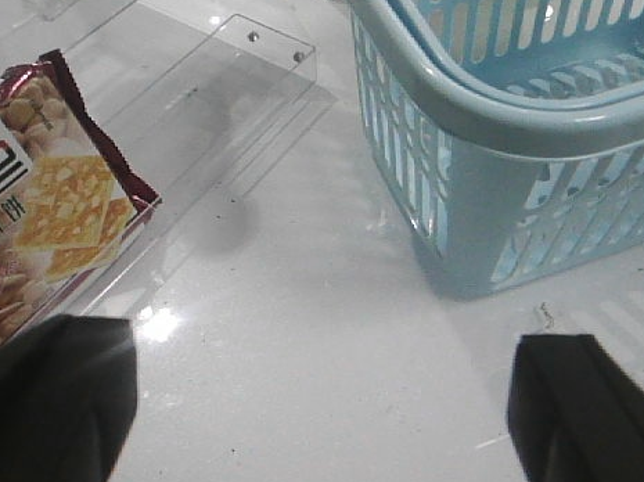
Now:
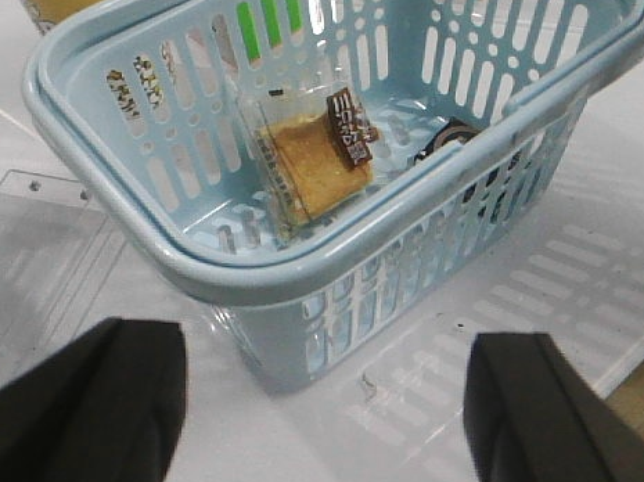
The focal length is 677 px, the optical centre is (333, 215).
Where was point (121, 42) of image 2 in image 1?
out of view
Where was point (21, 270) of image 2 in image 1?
[221, 111]
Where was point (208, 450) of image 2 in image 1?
[363, 325]
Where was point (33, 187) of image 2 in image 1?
[251, 37]
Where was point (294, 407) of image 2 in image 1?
[460, 313]
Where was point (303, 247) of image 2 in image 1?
[583, 102]
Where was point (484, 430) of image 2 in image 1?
on the gripper
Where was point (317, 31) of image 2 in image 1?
out of view
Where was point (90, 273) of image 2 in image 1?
[284, 131]
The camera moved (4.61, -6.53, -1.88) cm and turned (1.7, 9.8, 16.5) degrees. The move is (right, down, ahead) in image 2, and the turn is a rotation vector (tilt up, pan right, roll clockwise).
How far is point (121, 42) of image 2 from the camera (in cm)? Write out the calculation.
Same point in image 1: out of view, so can't triangulate
Depth ≈ 40.1 cm
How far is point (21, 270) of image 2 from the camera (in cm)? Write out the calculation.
Same point in image 1: (221, 111)
Lens distortion: small
Without the rotation = (221, 111) rotated by (-1.7, -9.8, -16.5) degrees = (76, 181)
Parallax in y = 181 - 270 = -89 px
Pixels from centre = 181 - 215 = -34 px
Depth = (focal length · move down - pixels from centre · move ahead) / parallax = (677 · (-6.53) - (-34) · (-1.88)) / (-89) = (-4420.81 - 63.92) / (-89) = -4484.73 / (-89) = 50.4 cm
